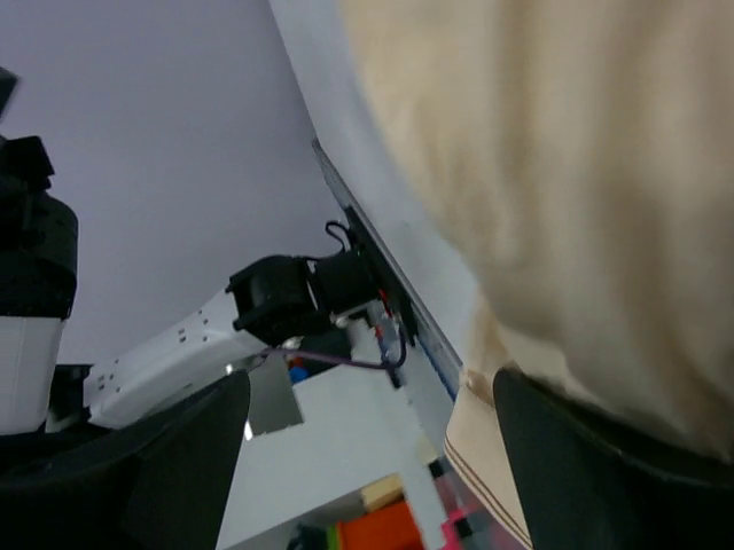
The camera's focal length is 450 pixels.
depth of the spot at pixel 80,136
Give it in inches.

23.4in

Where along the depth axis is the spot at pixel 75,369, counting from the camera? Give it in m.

0.476m

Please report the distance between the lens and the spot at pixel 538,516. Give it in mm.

116mm

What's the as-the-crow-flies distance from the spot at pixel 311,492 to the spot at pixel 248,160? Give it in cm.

198.4cm

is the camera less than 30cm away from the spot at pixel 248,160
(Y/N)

N

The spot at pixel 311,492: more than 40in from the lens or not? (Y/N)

Y

